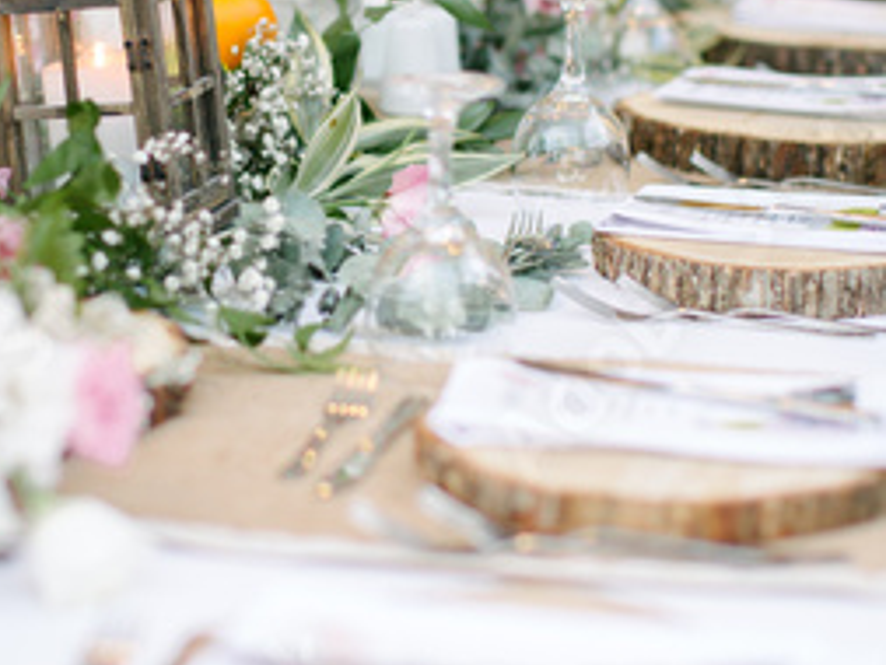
### When you look at this picture and think about how far things are from the camera, which would you say is nearer, the wine glass near (439, 236) or the spot at pixel (92, 530)?
The spot at pixel (92, 530) is the nearer one.

### When you look at this photo, can you tell me which of the two, the silver fork near (716, 316) or the spot at pixel (103, 418), is positioned farther away from the camera that took it?
Probably the silver fork near (716, 316).

### Depth of the spot at pixel (492, 516) from the viewer in feet?
The spot at pixel (492, 516) sits about 5.8 feet away.

### Please report the distance between the lens and the spot at pixel (267, 404). (in feet)
It's 6.5 feet away.

